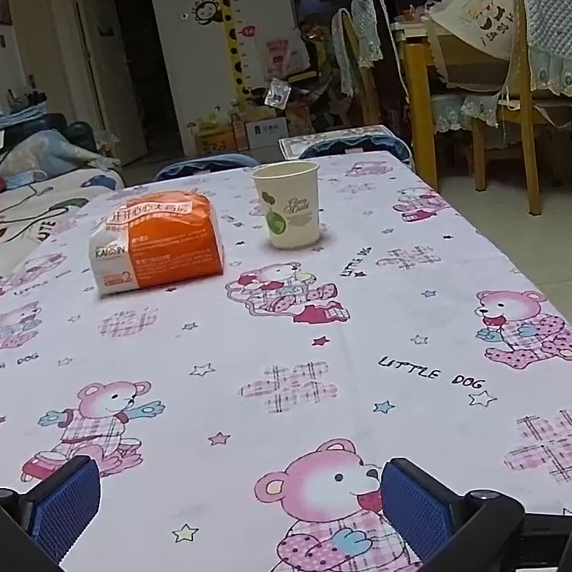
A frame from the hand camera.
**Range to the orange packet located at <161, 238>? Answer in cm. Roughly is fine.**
38

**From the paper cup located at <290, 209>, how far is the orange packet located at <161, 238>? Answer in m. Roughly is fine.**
0.10

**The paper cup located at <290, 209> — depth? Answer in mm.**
409

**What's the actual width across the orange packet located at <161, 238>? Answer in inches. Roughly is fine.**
4

